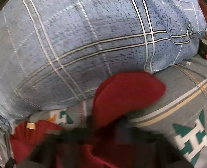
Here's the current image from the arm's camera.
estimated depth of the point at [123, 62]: 0.141 meters
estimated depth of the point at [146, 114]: 0.123 meters
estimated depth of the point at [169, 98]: 0.120 meters
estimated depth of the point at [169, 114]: 0.104 meters
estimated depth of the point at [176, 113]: 0.100 meters
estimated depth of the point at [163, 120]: 0.103 meters
